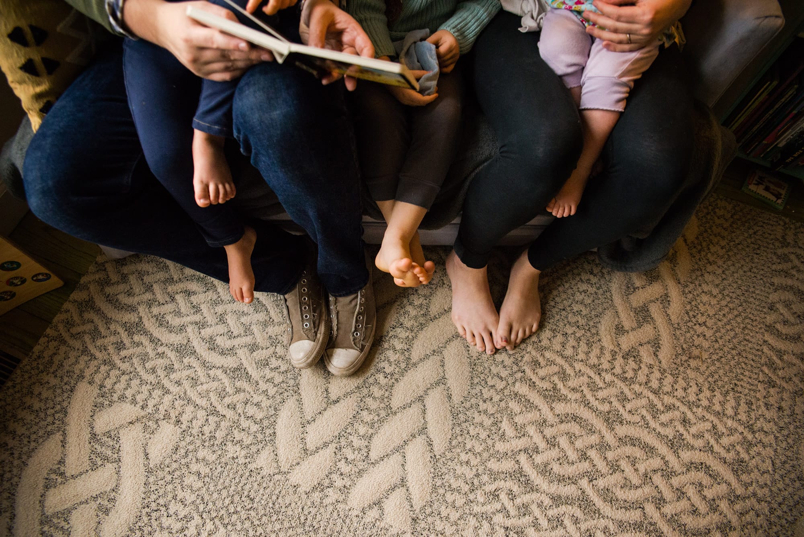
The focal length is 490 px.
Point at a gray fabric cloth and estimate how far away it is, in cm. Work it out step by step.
Position in the image: (419, 58)
Edge pixels: (409, 31), (433, 92)
Apparent size = √((433 - 409)² + (92 - 31)²) = 66 px
Real size ≈ 12.3 cm
Distance = focal length · real size / apparent size = 490 · 12.3 / 66 = 91.3 cm
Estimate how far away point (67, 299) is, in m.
1.256
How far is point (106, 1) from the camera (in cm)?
76.6
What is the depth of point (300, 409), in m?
1.116
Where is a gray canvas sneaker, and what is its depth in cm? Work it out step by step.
Position in the image: (350, 330)
Edge pixels: (339, 375), (369, 265)
Apparent size = √((369 - 339)² + (375 - 265)²) = 114 px
Real size ≈ 27.3 cm
Distance = focal length · real size / apparent size = 490 · 27.3 / 114 = 117.3 cm
